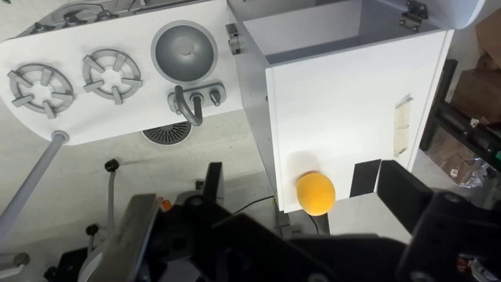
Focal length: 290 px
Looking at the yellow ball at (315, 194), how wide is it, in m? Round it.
0.06 m
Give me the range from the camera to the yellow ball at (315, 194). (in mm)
457 mm
